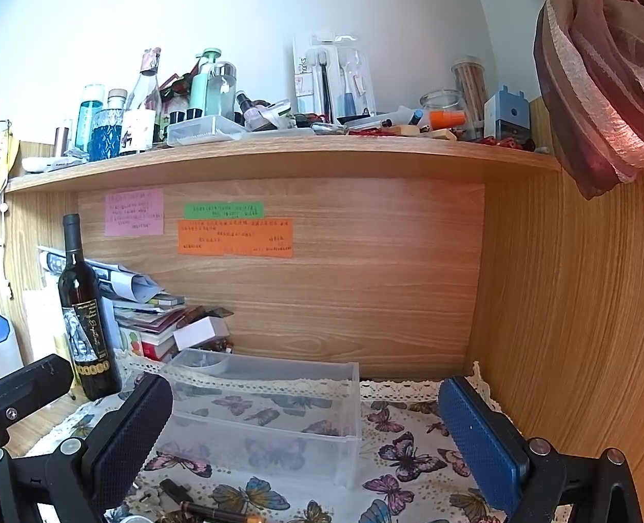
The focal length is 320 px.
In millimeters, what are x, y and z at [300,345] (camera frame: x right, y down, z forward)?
(-36, 145, 534)

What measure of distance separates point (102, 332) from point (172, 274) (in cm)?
17.6

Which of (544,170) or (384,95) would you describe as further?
(384,95)

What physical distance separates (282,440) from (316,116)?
32.1 cm

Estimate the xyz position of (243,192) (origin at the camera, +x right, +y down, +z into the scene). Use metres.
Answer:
(-0.127, -0.115, 0.500)

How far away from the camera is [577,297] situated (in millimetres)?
230

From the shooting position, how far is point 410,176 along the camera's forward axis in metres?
0.456

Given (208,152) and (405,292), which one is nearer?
(208,152)

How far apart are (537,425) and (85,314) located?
1.969 feet

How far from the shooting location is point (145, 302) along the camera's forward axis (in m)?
0.466

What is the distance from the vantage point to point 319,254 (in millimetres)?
510

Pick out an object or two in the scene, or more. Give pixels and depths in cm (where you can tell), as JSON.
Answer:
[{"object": "clear plastic bin", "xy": [272, 412]}, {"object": "dark wine bottle", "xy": [85, 315], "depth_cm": 35.6}, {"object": "wooden side wall", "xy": [596, 320]}]

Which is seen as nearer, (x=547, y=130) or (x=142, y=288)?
(x=547, y=130)

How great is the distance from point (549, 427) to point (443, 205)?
36.1cm

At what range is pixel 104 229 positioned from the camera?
20.71 inches

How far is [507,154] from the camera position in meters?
0.261

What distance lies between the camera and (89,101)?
1.240 ft

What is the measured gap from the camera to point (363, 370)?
0.532 meters
